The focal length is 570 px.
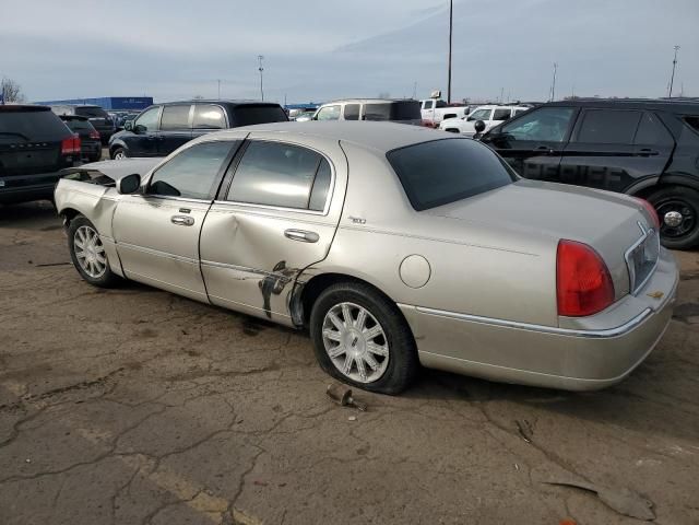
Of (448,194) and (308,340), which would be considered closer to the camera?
(448,194)

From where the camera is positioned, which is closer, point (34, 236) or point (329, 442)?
point (329, 442)

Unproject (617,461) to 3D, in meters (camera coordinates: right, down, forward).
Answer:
(1.30, 0.96, 2.76)

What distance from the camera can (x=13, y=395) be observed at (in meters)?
3.50

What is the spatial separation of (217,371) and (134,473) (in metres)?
1.08

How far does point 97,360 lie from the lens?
155 inches

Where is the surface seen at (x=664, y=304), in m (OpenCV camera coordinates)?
(1.70, 0.23, 3.08)

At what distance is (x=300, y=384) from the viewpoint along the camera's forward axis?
3590 mm

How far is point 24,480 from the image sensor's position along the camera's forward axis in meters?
2.71

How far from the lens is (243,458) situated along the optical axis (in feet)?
9.32

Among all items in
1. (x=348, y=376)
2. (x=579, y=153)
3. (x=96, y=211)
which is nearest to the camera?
(x=348, y=376)

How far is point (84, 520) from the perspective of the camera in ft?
8.07

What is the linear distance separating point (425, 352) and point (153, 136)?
9.32m

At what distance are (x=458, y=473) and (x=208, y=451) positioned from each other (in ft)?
4.12

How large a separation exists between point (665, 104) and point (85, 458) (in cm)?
668

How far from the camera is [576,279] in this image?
2.65 metres

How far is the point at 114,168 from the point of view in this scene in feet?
18.4

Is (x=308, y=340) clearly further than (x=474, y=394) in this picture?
Yes

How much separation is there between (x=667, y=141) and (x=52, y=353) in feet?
21.0

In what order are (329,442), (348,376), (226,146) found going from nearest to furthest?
(329,442), (348,376), (226,146)

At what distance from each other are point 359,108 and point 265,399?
1240cm

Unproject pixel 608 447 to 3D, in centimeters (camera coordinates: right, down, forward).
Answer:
(131, 93, 287)

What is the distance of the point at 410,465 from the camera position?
2768mm
